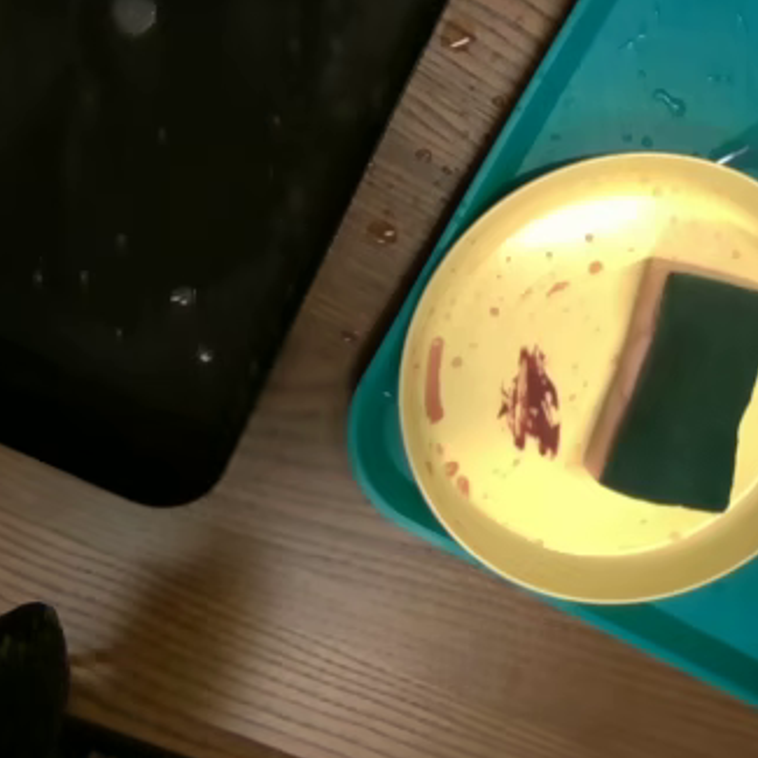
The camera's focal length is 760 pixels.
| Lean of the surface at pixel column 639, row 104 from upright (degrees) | 89 |
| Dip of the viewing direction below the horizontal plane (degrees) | 76 |
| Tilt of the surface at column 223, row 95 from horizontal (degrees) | 0 |
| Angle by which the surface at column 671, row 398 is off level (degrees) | 8 |
